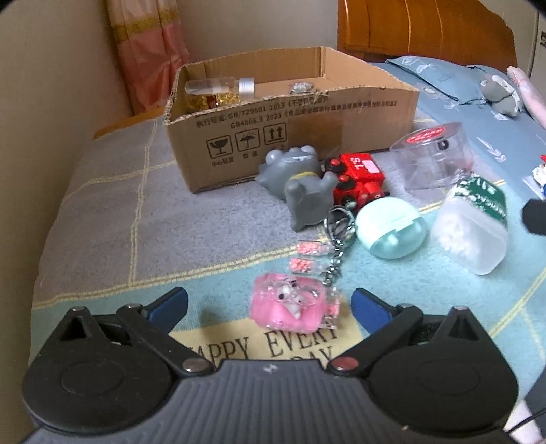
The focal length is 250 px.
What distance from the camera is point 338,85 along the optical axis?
0.363 meters

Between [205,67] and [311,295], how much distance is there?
15.12 inches

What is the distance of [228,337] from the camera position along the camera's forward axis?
148 mm

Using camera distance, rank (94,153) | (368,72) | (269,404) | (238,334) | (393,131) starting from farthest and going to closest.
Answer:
(94,153) → (368,72) → (393,131) → (238,334) → (269,404)

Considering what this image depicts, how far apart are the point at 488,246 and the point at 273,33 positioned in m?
1.200

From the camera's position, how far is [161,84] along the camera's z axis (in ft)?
2.247

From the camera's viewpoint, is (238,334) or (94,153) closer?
(238,334)

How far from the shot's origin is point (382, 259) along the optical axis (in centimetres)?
17.6

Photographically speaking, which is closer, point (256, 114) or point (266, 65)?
point (256, 114)

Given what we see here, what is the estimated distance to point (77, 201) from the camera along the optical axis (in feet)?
0.782

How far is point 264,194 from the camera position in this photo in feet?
0.741

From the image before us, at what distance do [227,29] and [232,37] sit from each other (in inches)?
1.86

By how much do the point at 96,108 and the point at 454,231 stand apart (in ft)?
2.369

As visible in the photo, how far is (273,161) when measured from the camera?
0.198 metres

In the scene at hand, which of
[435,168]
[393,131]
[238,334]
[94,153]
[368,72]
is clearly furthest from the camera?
[94,153]

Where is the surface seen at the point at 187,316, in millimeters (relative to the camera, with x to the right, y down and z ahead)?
(-55, 58, 158)

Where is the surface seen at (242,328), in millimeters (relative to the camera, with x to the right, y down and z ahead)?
(-18, 62, 152)

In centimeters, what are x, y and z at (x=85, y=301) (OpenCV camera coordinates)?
(-15.1, 5.8, 16.2)

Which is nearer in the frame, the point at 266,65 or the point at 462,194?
the point at 462,194

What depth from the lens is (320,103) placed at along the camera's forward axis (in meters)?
0.194

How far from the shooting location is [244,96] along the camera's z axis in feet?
0.946

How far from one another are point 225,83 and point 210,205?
0.179m

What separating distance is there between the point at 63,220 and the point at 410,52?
143.4 centimetres
